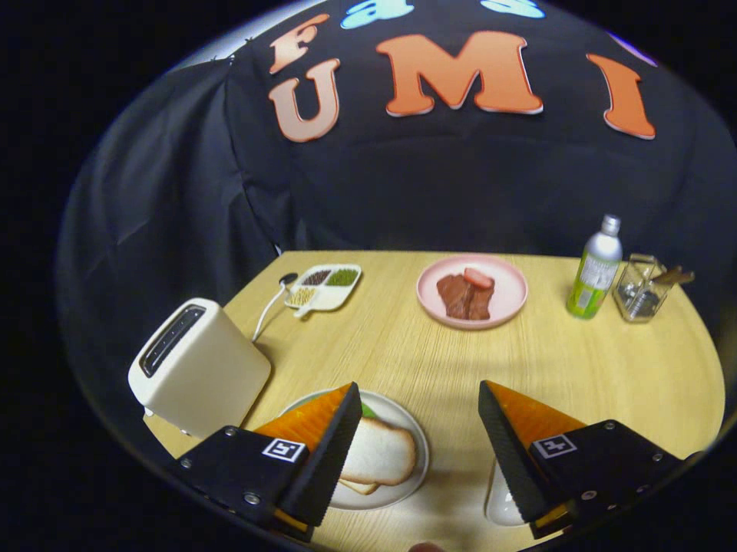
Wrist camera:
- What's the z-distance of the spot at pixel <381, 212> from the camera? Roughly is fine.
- 28 in
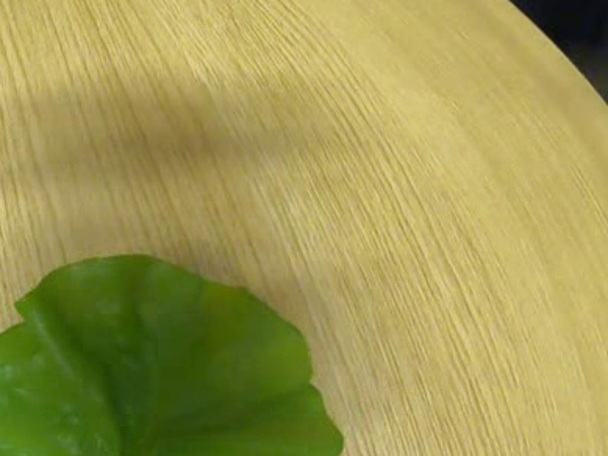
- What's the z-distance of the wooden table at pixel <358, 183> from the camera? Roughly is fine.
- 9 in
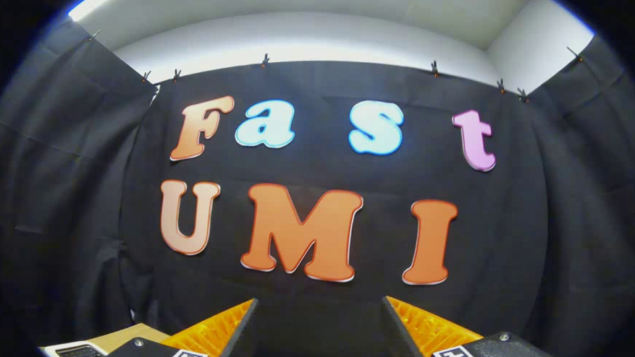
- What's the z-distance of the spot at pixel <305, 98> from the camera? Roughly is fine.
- 34 in
